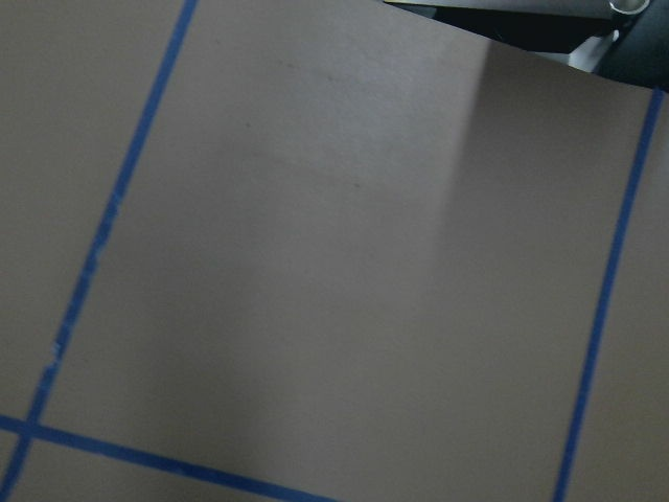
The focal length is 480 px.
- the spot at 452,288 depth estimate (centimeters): 39.0
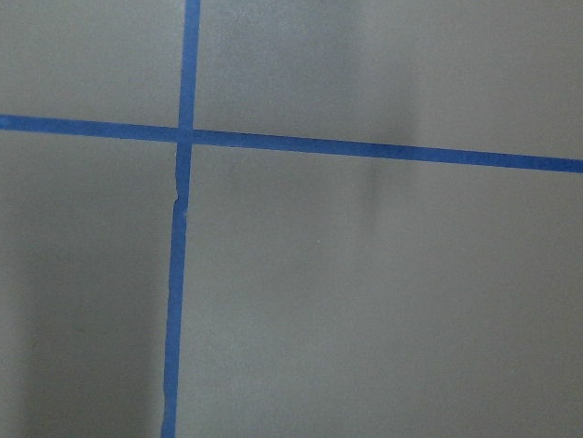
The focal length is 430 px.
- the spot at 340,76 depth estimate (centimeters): 30.7
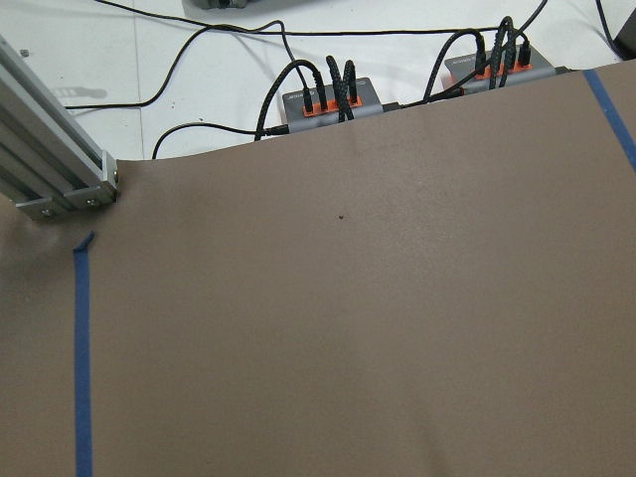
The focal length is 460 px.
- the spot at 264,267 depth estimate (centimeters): 31.5
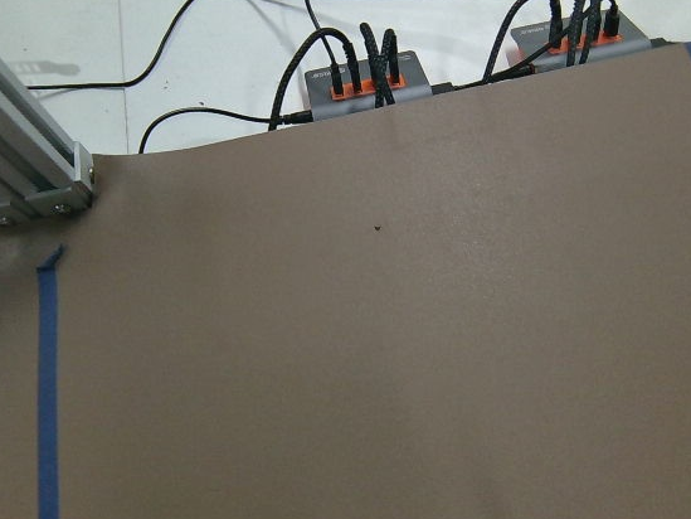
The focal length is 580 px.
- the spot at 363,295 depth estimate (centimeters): 31.0
